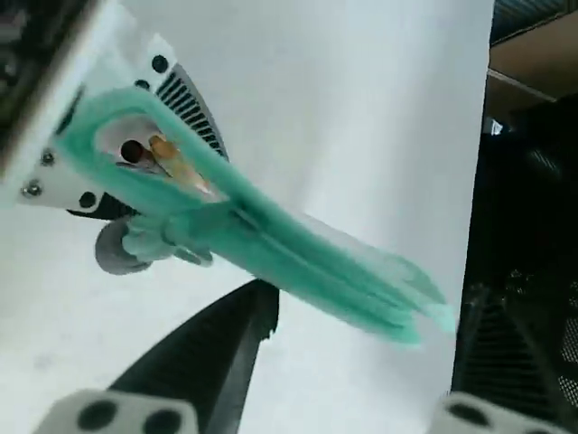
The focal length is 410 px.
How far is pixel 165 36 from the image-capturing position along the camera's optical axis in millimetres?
280

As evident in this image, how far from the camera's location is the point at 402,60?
0.380 metres

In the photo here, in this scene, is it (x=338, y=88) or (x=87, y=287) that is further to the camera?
(x=338, y=88)

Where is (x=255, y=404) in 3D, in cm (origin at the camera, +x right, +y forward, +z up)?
(-3.7, 34.5, -15.8)

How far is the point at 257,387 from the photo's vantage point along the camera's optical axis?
345mm

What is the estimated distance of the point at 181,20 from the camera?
284 millimetres

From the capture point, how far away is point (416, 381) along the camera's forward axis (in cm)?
43.6

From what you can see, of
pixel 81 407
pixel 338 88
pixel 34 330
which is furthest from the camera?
pixel 338 88

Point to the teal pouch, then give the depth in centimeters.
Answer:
(272,245), 12.1 centimeters

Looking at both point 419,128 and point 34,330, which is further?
point 419,128

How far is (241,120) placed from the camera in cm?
31.2

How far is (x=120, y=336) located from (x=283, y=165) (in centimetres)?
17.5

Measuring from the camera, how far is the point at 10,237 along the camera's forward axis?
0.249 m

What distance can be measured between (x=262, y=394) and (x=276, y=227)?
0.272 m

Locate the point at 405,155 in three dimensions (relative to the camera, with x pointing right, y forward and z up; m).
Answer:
(0.104, 0.395, 0.060)

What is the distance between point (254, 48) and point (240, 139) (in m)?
0.070

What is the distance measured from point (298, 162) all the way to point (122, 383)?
0.897 ft

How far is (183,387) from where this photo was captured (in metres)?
0.083
